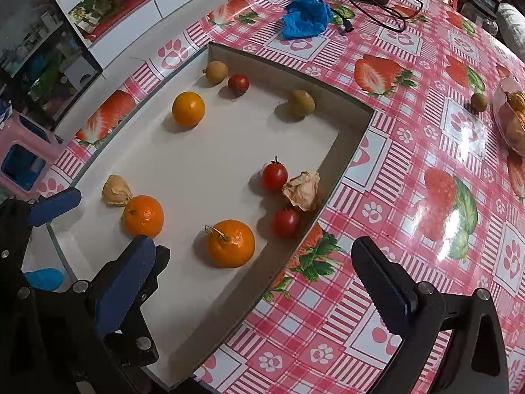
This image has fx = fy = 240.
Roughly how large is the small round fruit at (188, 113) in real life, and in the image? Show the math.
Real span ≈ 3.6 cm
Edges: (188, 91), (188, 127)
Apparent span = 127 - 91 = 36 px
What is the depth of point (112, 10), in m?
1.084
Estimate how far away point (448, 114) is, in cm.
20.9
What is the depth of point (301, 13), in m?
0.305
